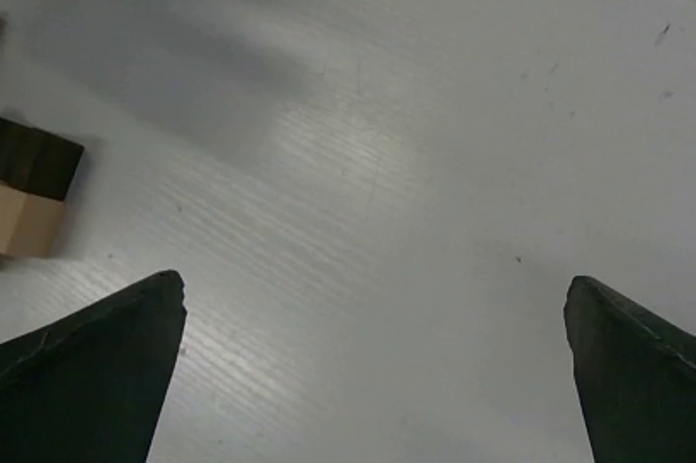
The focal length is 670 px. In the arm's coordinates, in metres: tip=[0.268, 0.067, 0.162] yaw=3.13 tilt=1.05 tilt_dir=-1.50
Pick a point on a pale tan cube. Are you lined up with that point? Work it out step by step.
Pale tan cube: pixel (11, 222)
Spot straight below the gripper: (441, 304)
Gap right in the image ~ -0.193 m
Gap up in the image ~ 0.037 m
Image right, in the arm's axes = (cos(yaw), sin(yaw)) = (cos(3.13), sin(3.13)) = (-1.000, 0.012)
Image up, in the arm's axes = (-sin(yaw), cos(yaw)) = (-0.012, -1.000)
Move = gap right * image right + gap up * image up = -0.193 * (-1.000, 0.012) + 0.037 * (-0.012, -1.000) = (0.193, -0.039) m
Target = tip + move = (0.268, 0.067) + (0.193, -0.039) = (0.461, 0.028) m
Distance to move = sqrt(0.193**2 + (-0.039)**2) = 0.197 m
Lined up (within 0.02 m)? 0.197 >= 0.02, so no
